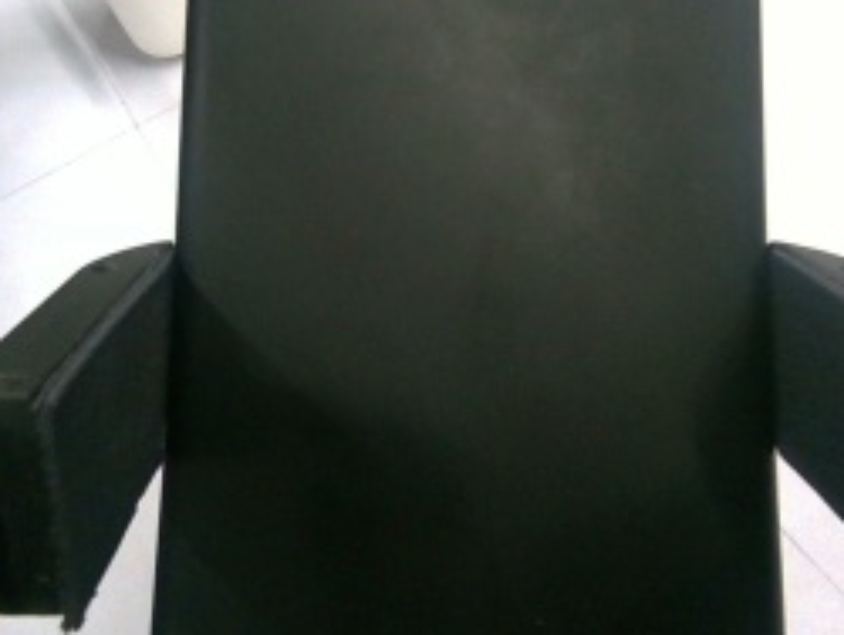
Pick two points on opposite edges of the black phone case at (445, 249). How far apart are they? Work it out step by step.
Actual span ≈ 6.4 cm
Endpoints: (180, 249), (761, 249)
Span in the image = 761 − 180 = 581 px
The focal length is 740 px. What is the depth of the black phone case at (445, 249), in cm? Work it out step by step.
Depth = focal length × actual span ÷ span in the image = 740 × 6.4 ÷ 581 = 8.2 cm
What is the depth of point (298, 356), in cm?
8.0
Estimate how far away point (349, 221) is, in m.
0.080
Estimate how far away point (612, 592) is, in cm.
8.0
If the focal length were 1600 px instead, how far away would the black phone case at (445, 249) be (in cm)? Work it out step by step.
Depth = focal length × actual span ÷ span in the image = 1600 × 6.4 ÷ 581 = 17.6 cm
